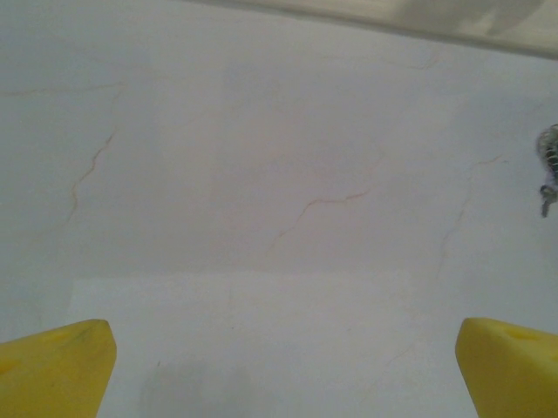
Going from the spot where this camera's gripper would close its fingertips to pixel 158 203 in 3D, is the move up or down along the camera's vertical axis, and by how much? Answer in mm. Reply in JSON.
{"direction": "up", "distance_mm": 40}

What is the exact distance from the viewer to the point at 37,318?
10.04 inches

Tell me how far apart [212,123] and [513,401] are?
346mm

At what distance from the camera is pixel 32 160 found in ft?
1.000

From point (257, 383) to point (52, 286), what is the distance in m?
0.179

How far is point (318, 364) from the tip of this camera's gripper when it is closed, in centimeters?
22.1

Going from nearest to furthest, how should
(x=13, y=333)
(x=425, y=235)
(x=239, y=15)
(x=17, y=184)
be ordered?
1. (x=13, y=333)
2. (x=17, y=184)
3. (x=425, y=235)
4. (x=239, y=15)

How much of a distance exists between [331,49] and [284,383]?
0.414 m

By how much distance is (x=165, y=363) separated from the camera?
0.263 meters

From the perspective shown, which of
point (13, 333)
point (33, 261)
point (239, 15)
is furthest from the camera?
point (239, 15)

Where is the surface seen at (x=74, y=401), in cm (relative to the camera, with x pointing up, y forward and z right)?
(-4.5, 7.8, -4.7)

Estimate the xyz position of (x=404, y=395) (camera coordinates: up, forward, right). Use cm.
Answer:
(-16.3, 29.5, 10.9)

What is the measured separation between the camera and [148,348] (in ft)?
0.867

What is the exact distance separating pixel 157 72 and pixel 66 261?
22.3 centimetres

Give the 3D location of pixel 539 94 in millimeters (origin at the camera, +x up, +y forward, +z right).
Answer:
(183, 544, 417)

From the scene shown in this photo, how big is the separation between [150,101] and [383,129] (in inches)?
10.79

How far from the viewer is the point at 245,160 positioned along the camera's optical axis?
14.11 inches

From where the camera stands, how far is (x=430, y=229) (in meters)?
0.378

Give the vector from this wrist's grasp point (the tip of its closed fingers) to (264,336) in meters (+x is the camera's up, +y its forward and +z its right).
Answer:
(-0.073, 0.195, -0.014)

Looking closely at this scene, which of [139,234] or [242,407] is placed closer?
[242,407]

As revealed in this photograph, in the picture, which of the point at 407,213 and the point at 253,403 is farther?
the point at 407,213

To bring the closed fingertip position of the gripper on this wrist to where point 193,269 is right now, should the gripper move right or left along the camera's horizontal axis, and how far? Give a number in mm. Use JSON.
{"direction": "left", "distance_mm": 77}

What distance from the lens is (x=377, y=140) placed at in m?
0.416

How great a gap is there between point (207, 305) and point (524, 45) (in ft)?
2.272

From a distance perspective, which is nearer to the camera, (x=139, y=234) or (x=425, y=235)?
(x=139, y=234)

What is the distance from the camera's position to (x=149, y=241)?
29.9 centimetres

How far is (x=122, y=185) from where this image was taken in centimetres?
31.5
